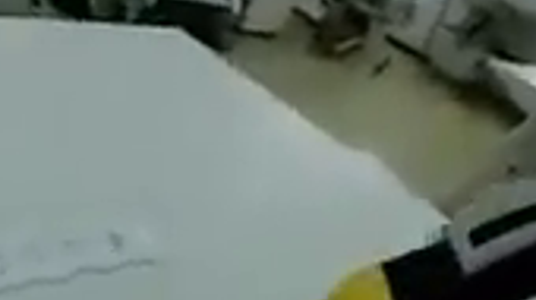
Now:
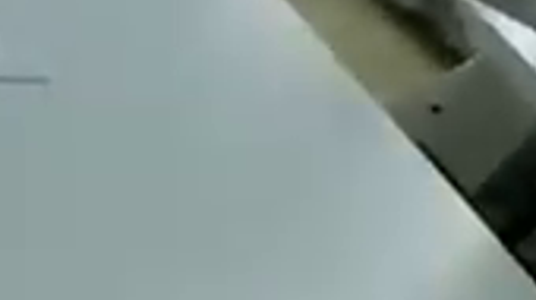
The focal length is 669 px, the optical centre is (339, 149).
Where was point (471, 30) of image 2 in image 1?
[517, 93]
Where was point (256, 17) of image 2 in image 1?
[309, 159]
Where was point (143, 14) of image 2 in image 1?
[219, 186]
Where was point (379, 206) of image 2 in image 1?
hidden
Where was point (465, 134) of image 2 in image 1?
out of view
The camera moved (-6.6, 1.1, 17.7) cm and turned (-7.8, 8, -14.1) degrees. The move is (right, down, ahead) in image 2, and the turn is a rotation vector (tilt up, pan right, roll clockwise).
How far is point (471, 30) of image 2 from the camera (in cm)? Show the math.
Same point in image 1: (517, 93)
Lens distortion: small
Without the rotation = (517, 93) rotated by (7.8, -8, 14.1) degrees = (442, 37)
Shift in x = 442 - 471 = -29 px
Pixels from centre = 442 - 339 = 103 px
Depth = (focal length × move right - pixels from centre × move ahead) / shift = (669 × (-6.6) - 103 × 17.7) / (-29) = (-4415.4 - 1823.1) / (-29) = -6238.5 / (-29) = 215.1 cm
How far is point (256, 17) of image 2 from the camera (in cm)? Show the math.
Same point in image 1: (309, 159)
Lens distortion: small
Without the rotation = (309, 159) rotated by (7.8, -8, 14.1) degrees = (224, 48)
Shift in x = 224 - 256 = -32 px
Pixels from centre = 224 - 339 = -115 px
Depth = (focal length × move right - pixels from centre × move ahead) / shift = (669 × (-6.6) - (-115) × 17.7) / (-32) = (-4415.4 - (-2035.5)) / (-32) = -2379.9 / (-32) = 74.4 cm
